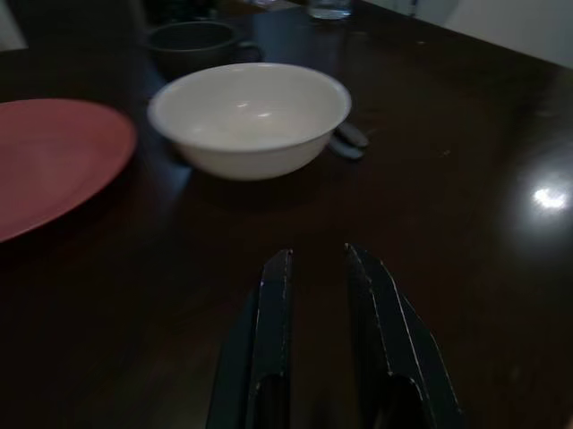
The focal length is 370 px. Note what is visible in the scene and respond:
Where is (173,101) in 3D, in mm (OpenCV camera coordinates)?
(-99, -96, 312)

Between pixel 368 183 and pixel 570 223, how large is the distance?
0.469 ft

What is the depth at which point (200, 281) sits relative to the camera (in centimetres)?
22.2

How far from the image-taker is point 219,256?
0.778ft

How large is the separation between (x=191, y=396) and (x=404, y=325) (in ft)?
0.444

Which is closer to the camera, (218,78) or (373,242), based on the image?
(373,242)

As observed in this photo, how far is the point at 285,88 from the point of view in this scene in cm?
34.6

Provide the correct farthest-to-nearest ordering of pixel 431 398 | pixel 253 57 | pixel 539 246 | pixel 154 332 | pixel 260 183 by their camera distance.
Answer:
1. pixel 253 57
2. pixel 260 183
3. pixel 539 246
4. pixel 154 332
5. pixel 431 398

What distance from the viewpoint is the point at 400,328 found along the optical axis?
0.071 metres

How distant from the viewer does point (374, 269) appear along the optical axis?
0.091 m

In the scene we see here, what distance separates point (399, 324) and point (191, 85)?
312 millimetres

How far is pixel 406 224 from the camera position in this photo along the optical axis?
0.256 m

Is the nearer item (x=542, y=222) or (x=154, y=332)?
(x=154, y=332)

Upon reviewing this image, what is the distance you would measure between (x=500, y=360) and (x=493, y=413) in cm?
2.8

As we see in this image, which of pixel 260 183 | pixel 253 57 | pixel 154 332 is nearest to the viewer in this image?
pixel 154 332

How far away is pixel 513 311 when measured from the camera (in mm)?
200

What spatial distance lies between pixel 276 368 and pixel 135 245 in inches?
8.27

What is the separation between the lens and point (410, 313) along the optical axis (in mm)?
75

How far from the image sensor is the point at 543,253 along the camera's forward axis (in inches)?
9.07

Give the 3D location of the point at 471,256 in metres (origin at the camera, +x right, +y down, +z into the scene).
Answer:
(0.118, 0.029, 0.231)

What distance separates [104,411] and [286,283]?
13.8cm

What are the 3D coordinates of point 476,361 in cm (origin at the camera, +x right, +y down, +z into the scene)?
(9.5, 7.6, 18.0)

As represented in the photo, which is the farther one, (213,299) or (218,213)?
(218,213)
